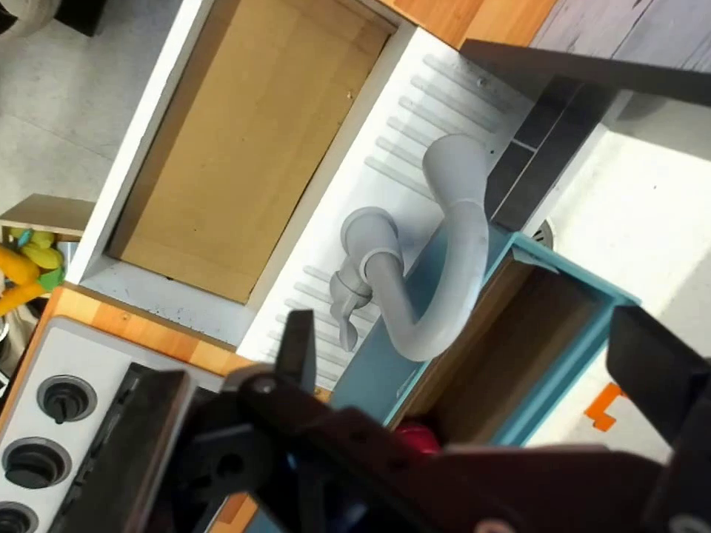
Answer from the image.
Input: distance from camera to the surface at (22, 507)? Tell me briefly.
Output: The range from the camera to the surface at (22, 507) is 53.0 centimeters.
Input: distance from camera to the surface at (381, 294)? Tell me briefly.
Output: The range from the camera to the surface at (381, 294) is 36.8 centimeters.
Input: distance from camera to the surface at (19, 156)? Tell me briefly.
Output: The range from the camera to the surface at (19, 156) is 96.0 centimeters.
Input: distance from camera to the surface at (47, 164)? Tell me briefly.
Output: The range from the camera to the surface at (47, 164) is 97.2 centimeters.
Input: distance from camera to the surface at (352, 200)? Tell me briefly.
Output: The range from the camera to the surface at (352, 200) is 45.7 centimeters.
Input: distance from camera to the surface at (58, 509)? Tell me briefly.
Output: The range from the camera to the surface at (58, 509) is 53.5 centimeters.
